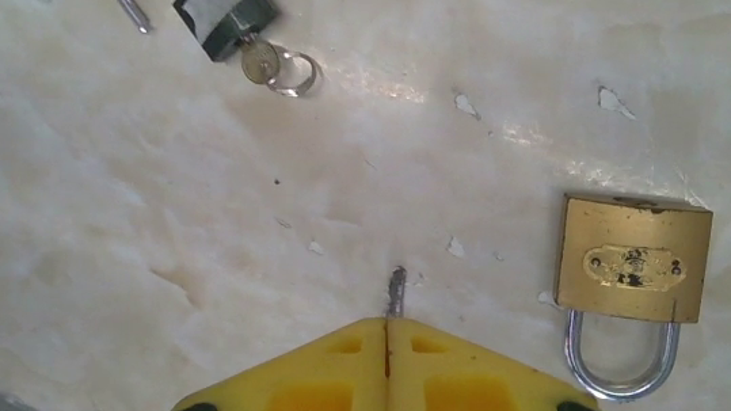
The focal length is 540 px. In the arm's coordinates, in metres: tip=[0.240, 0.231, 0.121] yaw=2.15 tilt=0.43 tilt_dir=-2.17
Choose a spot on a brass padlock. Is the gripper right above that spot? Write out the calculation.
Brass padlock: at (634, 254)
Spot straight below the gripper: (432, 220)
Offset right in the picture ≈ 0.069 m
Offset up in the picture ≈ -0.007 m
Picture right, in the arm's axes = (cos(yaw), sin(yaw)) = (cos(2.15), sin(2.15)) = (-0.547, 0.837)
Picture up, in the arm's axes = (-sin(yaw), cos(yaw)) = (-0.837, -0.547)
Move = offset right * picture right + offset up * picture up = 0.069 * (-0.547, 0.837) + (-0.007) * (-0.837, -0.547) = (-0.032, 0.062) m
Goal = tip + move = (0.240, 0.231) + (-0.032, 0.062) = (0.208, 0.293) m
Length of the move = sqrt((-0.032)^2 + 0.062^2) = 0.070 m
Lined up (within 0.02 m)? 0.070 >= 0.02, so no
